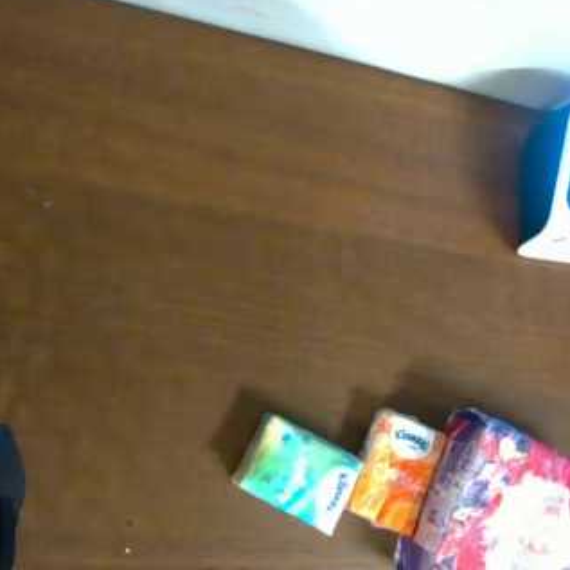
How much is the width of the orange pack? ~1.9 in
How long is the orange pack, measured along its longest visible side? ~3.0 in
